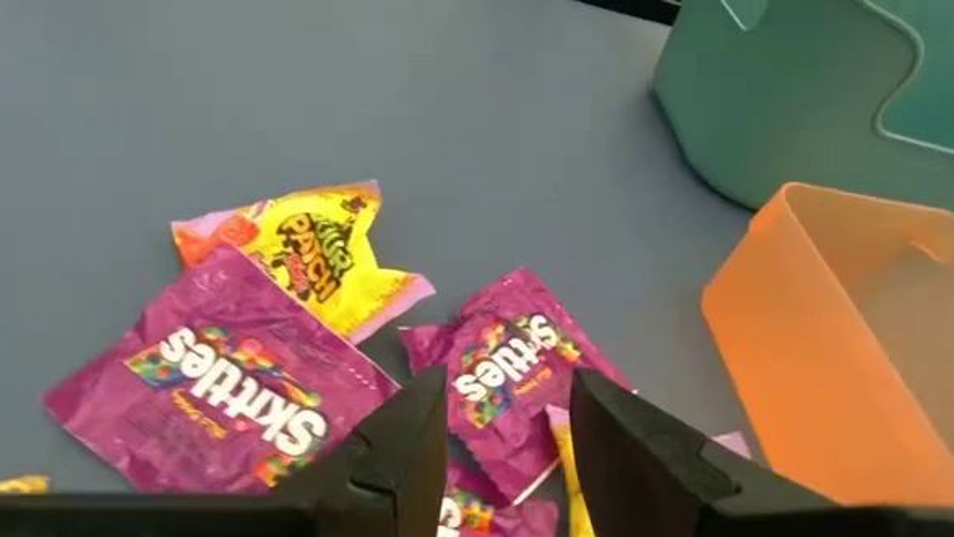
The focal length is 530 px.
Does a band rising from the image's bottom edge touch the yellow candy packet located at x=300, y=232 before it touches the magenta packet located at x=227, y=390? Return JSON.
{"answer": "no"}

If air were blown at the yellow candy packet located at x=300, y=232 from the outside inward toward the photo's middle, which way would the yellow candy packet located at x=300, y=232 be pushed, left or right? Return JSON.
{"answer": "right"}

